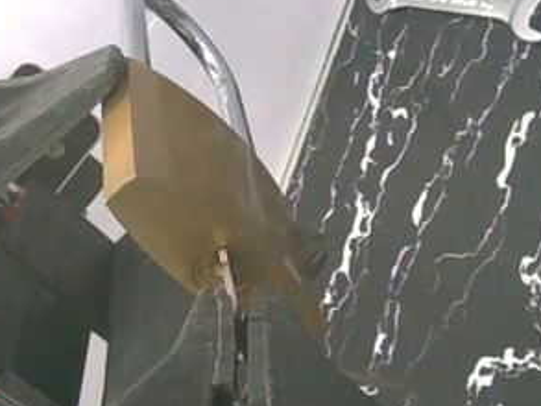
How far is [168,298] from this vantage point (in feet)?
0.725

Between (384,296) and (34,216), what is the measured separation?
0.370 m

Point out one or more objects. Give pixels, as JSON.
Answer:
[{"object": "stiff key", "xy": [228, 279]}]

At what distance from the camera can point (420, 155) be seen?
1.900 feet

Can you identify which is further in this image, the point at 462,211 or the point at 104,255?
the point at 462,211

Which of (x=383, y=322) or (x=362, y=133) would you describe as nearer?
(x=383, y=322)

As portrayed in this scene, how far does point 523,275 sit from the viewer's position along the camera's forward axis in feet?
1.631

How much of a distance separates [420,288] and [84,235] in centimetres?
33.3

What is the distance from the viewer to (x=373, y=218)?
0.606 m

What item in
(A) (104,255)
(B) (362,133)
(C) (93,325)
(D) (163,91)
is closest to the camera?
(D) (163,91)

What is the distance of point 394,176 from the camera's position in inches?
23.45

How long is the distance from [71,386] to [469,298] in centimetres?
35.4

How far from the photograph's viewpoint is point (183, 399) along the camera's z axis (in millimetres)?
90

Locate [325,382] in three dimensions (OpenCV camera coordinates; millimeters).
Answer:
(7, 21, 95)

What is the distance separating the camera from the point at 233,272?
6.42 inches

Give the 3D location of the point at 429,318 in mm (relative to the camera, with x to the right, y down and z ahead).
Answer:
(108, 79, 548)

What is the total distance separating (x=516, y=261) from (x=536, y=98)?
0.104m

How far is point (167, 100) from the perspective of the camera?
169 mm
